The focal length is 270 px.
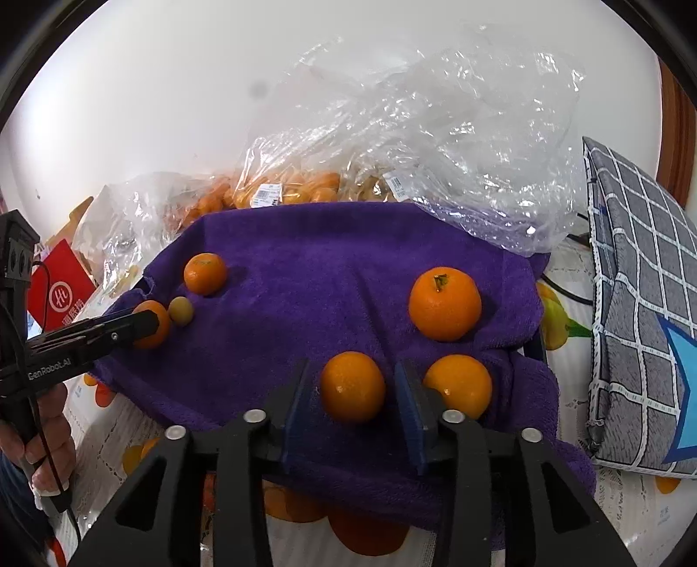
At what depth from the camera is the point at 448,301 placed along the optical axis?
0.134 m

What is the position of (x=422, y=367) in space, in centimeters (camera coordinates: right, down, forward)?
(3.8, 3.9, 14.1)

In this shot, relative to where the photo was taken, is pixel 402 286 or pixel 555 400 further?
pixel 402 286

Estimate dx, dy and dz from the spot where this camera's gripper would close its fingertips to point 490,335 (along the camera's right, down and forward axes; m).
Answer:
(0.073, -0.016, 0.003)

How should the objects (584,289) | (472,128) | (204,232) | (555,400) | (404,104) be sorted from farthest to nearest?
(204,232) → (404,104) → (472,128) → (584,289) → (555,400)

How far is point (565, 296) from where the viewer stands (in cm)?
16.3

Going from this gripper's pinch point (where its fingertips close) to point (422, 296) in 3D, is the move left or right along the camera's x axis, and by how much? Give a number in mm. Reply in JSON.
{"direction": "right", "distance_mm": 36}

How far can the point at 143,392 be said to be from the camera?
11.4 centimetres

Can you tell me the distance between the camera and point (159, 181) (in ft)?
0.978

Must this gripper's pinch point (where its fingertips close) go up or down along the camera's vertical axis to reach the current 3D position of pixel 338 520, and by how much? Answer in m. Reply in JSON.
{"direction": "down", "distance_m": 0.068}

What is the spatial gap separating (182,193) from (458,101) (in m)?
0.386

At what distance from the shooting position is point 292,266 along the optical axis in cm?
23.0

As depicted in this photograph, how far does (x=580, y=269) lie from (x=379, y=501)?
236mm

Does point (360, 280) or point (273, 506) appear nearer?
point (273, 506)

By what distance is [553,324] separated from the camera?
5.87 inches

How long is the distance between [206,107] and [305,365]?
50.1cm

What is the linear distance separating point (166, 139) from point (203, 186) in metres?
0.237

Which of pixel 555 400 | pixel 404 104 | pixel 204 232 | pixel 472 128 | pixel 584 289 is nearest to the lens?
pixel 555 400

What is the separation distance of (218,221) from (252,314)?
0.494ft

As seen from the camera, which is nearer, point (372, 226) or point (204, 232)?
point (372, 226)

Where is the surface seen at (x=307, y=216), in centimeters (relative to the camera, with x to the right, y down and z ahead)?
(-4.4, -7.6, 24.3)

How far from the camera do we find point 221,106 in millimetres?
337

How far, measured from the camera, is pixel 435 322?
13.8cm

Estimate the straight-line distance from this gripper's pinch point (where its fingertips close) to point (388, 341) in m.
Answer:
0.036

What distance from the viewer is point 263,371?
0.156 metres

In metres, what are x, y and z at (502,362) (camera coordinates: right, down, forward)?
(0.078, 0.034, 0.123)

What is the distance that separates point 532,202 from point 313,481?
225 millimetres
